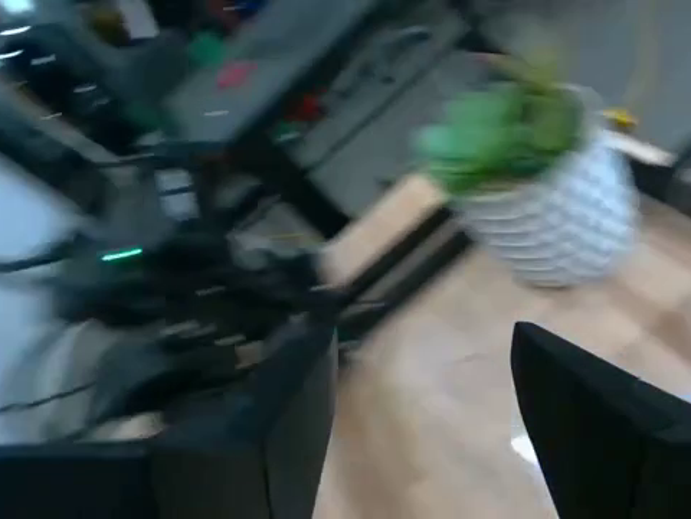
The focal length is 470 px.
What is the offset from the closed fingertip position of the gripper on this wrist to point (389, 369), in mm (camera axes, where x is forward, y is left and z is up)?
(367, -28, -93)

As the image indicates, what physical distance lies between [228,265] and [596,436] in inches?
15.39

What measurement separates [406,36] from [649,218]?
290.5 cm

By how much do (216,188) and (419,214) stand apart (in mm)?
254

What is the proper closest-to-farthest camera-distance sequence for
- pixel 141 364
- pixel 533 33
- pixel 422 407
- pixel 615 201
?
1. pixel 141 364
2. pixel 615 201
3. pixel 422 407
4. pixel 533 33

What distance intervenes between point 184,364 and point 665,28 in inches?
86.57

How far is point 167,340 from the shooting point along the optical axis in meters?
0.313

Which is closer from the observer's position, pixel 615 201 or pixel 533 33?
pixel 615 201

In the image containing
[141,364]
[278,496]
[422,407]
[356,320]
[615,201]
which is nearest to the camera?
[278,496]

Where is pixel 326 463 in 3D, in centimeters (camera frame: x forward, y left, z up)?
(45.7, 1.8, -19.9)

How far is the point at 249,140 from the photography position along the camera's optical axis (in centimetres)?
78.6

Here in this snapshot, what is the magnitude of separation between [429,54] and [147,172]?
2471mm

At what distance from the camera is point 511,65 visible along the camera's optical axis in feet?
1.116

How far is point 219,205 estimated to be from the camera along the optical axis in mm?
566

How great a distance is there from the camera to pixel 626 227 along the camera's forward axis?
0.377m

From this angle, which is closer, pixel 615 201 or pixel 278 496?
pixel 278 496

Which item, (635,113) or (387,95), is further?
(387,95)

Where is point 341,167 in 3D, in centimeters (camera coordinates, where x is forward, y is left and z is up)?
(249.3, 1.5, 48.4)

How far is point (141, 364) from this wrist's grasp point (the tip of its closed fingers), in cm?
24.4

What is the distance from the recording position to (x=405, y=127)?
2.376 meters

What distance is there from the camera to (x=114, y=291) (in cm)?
32.6

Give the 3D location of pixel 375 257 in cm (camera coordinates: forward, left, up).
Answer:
(57.0, -3.7, 0.3)

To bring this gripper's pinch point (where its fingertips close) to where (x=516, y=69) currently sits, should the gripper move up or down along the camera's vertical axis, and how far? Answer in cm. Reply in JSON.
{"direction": "up", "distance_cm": 15.9}

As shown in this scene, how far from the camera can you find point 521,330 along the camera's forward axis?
97mm

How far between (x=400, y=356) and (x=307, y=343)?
0.397m

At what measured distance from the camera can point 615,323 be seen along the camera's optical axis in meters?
0.356

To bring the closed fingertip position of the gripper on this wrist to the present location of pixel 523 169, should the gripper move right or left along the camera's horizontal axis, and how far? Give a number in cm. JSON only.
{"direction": "right", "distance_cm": 11.3}
